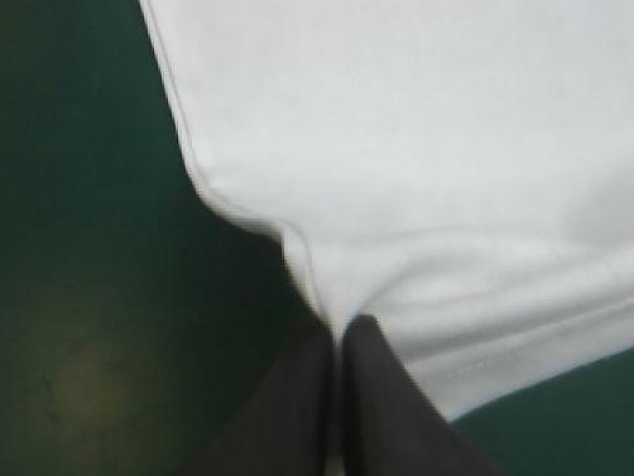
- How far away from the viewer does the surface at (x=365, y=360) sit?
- From the viewpoint of this photo, the surface at (x=365, y=360) is 98 mm away.
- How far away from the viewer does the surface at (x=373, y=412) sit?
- From the viewpoint of this photo, the surface at (x=373, y=412) is 84 mm away.
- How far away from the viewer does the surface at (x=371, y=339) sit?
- From the viewpoint of this photo, the surface at (x=371, y=339) is 106 mm away.
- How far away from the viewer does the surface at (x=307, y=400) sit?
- From the viewpoint of this photo, the surface at (x=307, y=400) is 88 mm away.
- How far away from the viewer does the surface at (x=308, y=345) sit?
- From the viewpoint of this photo, the surface at (x=308, y=345) is 104 mm away.
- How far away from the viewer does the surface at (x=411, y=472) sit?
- From the viewpoint of this photo, the surface at (x=411, y=472) is 70 mm away.
